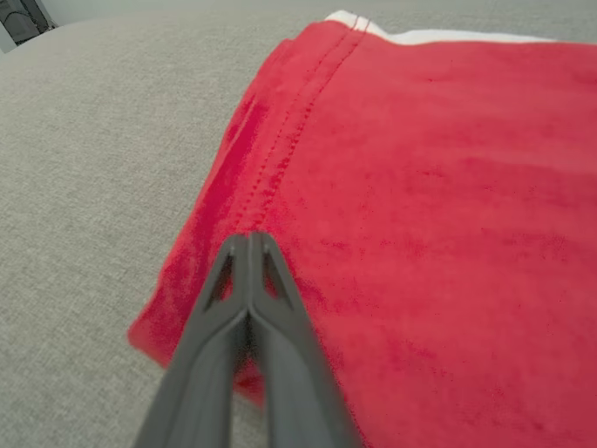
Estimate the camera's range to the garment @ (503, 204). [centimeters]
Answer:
Estimated at 11 centimeters.
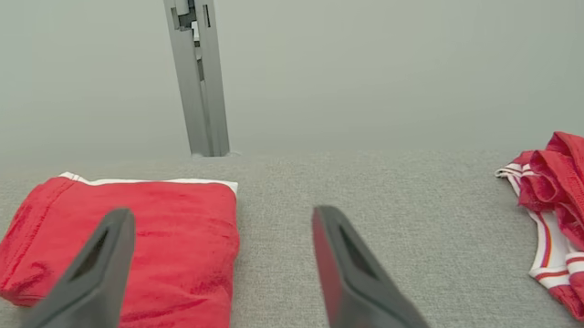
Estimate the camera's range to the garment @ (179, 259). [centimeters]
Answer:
Estimated at 27 centimeters.
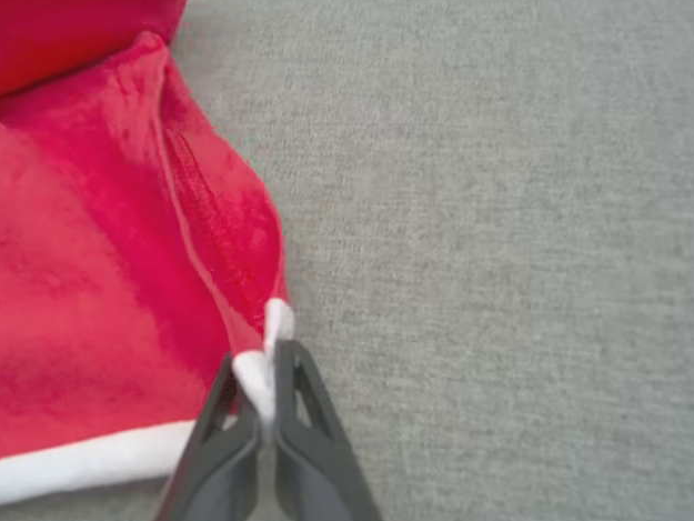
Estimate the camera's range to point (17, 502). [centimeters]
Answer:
Estimated at 10 centimeters.
